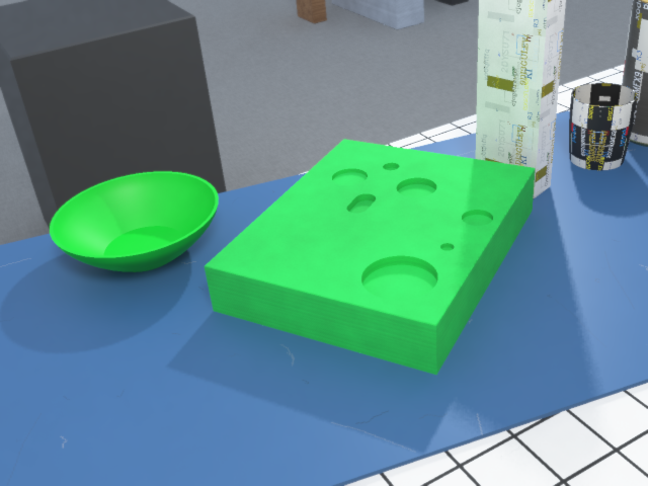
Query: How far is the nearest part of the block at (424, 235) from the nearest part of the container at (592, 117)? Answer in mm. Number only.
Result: 77
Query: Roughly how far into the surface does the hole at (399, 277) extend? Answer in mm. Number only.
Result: 7
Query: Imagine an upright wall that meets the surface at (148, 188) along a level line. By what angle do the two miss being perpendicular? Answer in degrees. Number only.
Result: 52
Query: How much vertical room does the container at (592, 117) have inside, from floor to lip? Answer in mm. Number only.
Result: 51
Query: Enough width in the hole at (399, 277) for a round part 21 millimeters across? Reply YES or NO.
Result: YES
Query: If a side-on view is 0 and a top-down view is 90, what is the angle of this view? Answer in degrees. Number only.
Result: 33
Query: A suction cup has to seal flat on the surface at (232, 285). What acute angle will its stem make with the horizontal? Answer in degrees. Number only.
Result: 0
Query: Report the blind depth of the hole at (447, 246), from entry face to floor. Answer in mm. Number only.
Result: 3
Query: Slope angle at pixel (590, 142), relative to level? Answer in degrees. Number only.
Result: 86
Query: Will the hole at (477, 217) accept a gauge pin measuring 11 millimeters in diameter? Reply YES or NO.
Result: YES
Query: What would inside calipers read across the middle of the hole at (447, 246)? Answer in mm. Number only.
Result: 9
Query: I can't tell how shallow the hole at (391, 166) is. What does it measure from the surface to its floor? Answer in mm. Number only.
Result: 4
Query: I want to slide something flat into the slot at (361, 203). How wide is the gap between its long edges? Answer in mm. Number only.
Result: 15
